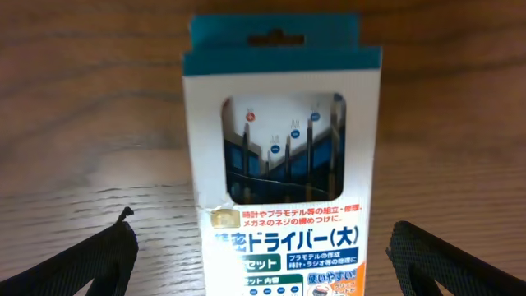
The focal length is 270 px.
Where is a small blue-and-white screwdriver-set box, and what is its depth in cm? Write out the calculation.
Pixel: (282, 77)
Edge pixels: (191, 154), (373, 154)
Size in the image = 373 − 191 = 182 px
Actual size ≈ 7.4 cm
Distance from the camera = focal length × actual size ÷ size in the image = 270 × 7.4 ÷ 182 = 11.0 cm
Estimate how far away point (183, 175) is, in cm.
13.0
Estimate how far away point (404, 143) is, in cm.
13.3
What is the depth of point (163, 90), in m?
0.120
